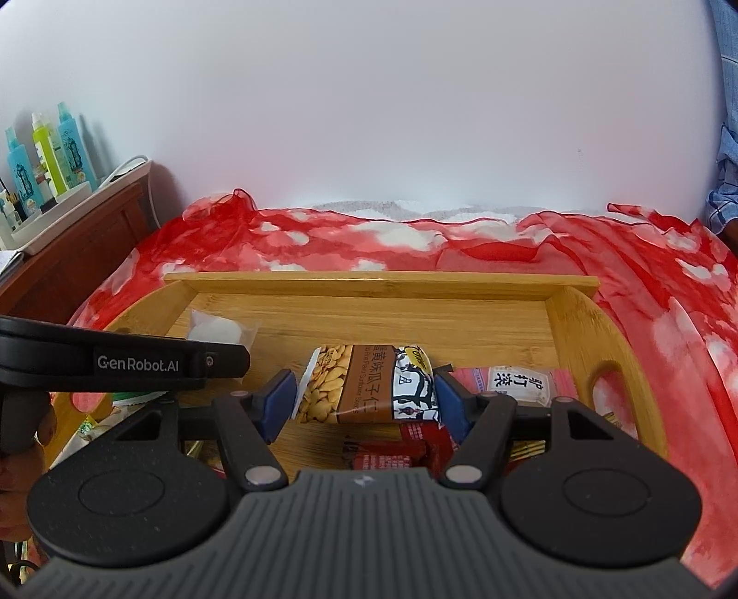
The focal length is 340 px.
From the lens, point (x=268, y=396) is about 103 mm away.
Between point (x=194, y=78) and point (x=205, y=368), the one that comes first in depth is point (x=205, y=368).
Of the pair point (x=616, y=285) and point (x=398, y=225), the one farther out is point (x=398, y=225).
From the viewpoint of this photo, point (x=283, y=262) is 335 mm away.
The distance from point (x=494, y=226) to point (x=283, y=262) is 224 mm.
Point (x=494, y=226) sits 347 mm from the camera.
